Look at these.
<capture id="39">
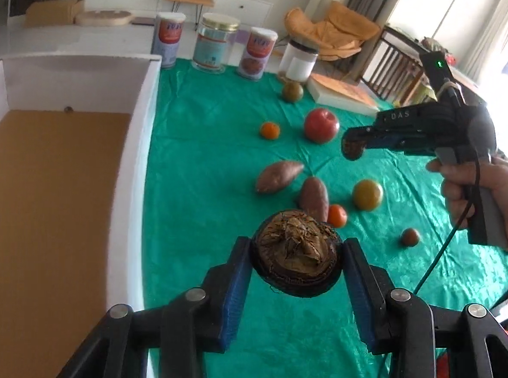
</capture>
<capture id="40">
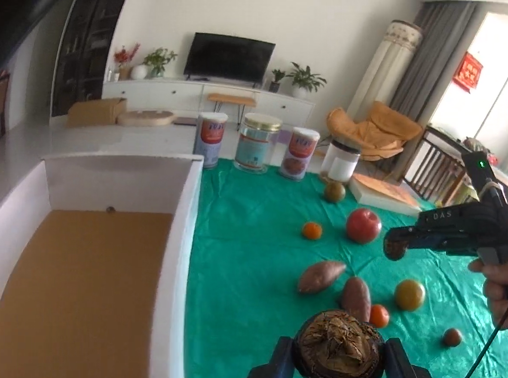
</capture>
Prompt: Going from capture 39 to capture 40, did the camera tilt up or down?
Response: Up

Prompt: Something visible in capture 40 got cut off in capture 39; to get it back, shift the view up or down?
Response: Up

